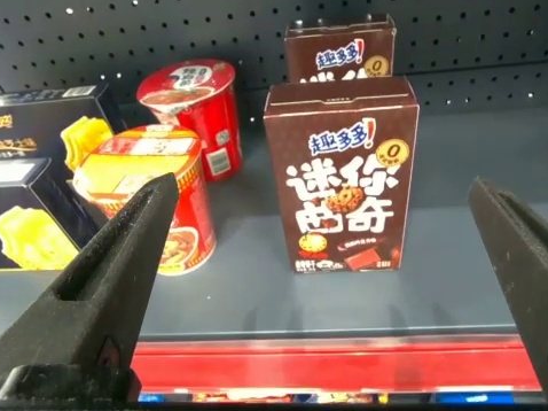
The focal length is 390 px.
(1) Give your best guess for how wide the boxes at (342, 176) is. (Unit: metres)
Solution: My estimate is 0.088 meters.
(2) What is the depth value of the boxes at (342, 176), in metres?
Solution: 0.248 meters.
